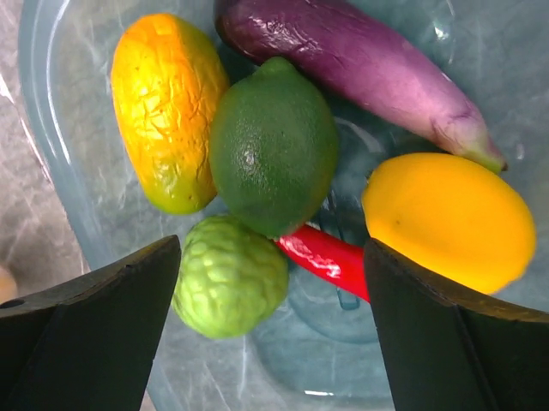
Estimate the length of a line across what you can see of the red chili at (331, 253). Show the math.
Physical size ≈ 2.4 cm
Edge pixels: (320, 277), (338, 240)
Size in pixels = √((338 - 320)² + (277 - 240)²) = 41 px
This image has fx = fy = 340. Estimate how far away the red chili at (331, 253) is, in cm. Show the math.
Distance from the camera = focal length × physical size / size in pixels = 340 × 2.4 / 41 = 19.9 cm
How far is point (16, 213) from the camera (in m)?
0.303
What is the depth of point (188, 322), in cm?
19.8
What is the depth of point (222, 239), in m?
0.193
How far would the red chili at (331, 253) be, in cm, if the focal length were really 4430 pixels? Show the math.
Distance from the camera = focal length × physical size / size in pixels = 4430 × 2.4 / 41 = 259.3 cm
